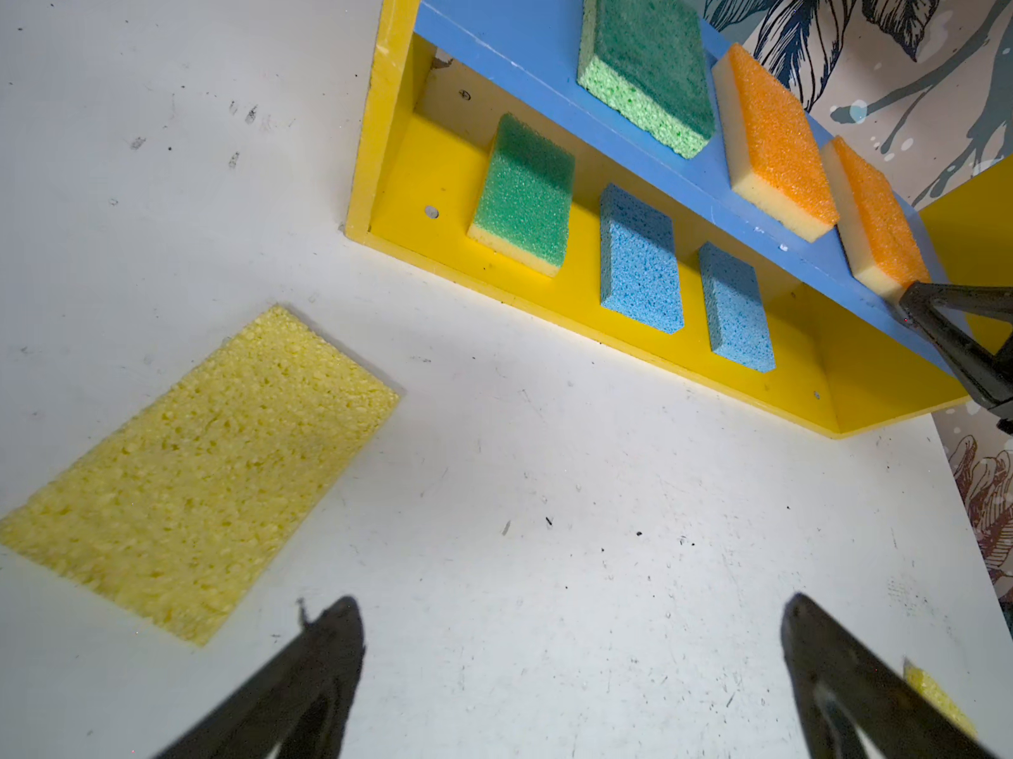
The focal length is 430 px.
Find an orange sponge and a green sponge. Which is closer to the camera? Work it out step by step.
Orange sponge: at (777, 175), depth ~ 23.3 cm
Green sponge: at (642, 49), depth ~ 20.2 cm
Comparison: 20.2 < 23.3
Closer: green sponge
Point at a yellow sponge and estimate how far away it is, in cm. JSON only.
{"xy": [169, 515], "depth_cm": 16.6}
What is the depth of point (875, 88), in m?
0.49
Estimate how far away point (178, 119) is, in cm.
24.0
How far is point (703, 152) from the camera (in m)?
0.24
